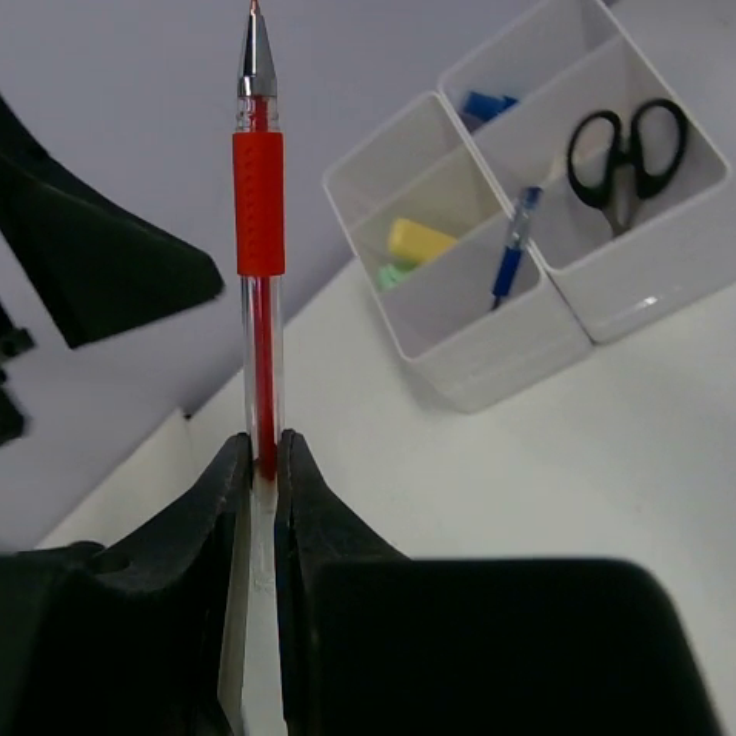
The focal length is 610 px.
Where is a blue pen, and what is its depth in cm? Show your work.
Pixel: (510, 244)
Edge pixels: (498, 307), (531, 187)
Size in the image = √((531 − 498)² + (307 − 187)²) = 124 px
Physical size ≈ 6.9 cm
Depth = focal length × physical size / size in the image = 610 × 6.9 / 124 = 33.9 cm
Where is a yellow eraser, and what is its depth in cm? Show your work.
Pixel: (421, 240)
Edge pixels: (390, 233), (439, 253)
Size in the image = √((439 − 390)² + (253 − 233)²) = 53 px
Physical size ≈ 3.3 cm
Depth = focal length × physical size / size in the image = 610 × 3.3 / 53 = 38.0 cm
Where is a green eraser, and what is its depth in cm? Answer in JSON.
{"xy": [387, 277], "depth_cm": 39.3}
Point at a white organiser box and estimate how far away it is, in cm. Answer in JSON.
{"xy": [656, 259], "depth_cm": 31.6}
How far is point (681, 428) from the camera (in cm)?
30.6
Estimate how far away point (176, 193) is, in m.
0.549
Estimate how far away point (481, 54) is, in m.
0.376
